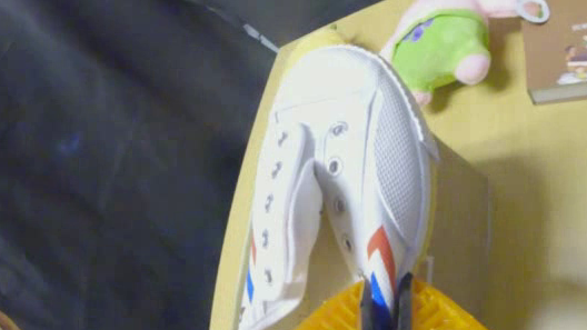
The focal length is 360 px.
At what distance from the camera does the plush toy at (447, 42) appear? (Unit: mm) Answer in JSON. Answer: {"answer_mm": 358}
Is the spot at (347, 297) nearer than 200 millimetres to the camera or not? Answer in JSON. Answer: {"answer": true}
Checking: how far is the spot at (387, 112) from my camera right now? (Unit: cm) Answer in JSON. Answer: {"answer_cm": 14.1}
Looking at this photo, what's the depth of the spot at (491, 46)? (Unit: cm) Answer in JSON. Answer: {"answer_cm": 41.2}
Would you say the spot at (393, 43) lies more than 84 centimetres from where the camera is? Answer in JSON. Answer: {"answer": false}
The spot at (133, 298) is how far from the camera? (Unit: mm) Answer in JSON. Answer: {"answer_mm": 774}
